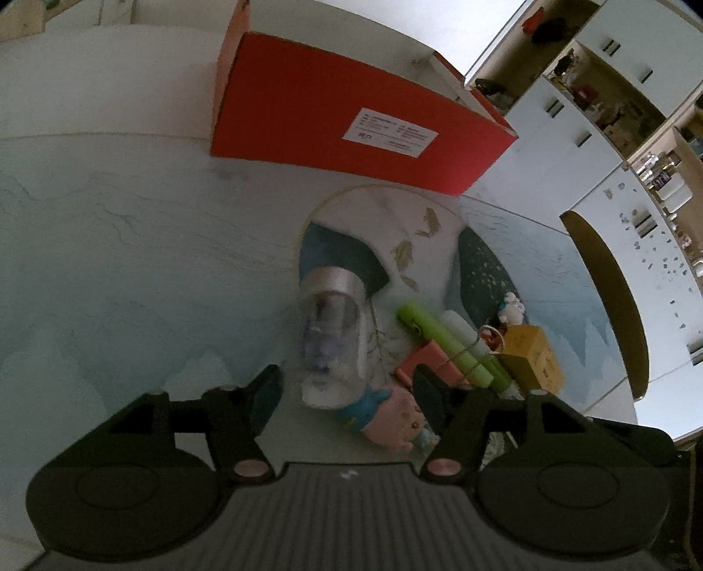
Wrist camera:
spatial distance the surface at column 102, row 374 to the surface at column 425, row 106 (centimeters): 27.4
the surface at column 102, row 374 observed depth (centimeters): 12.5
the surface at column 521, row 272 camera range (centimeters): 34.3
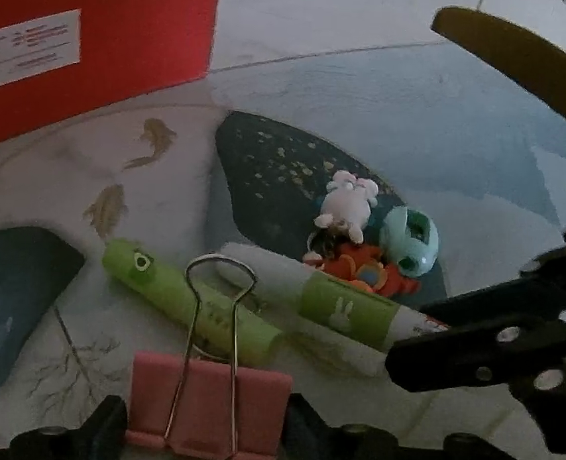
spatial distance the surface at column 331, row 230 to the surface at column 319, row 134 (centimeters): 10.0
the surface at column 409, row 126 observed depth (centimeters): 34.1
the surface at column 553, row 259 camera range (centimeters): 14.4
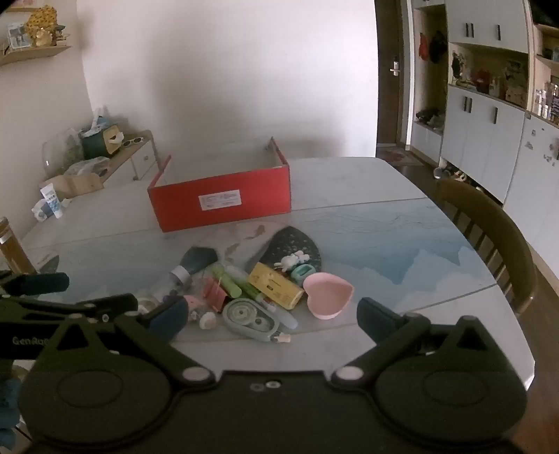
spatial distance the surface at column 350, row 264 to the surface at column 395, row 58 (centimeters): 305.3
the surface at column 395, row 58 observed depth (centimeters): 221.5
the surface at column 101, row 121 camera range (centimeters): 102.4
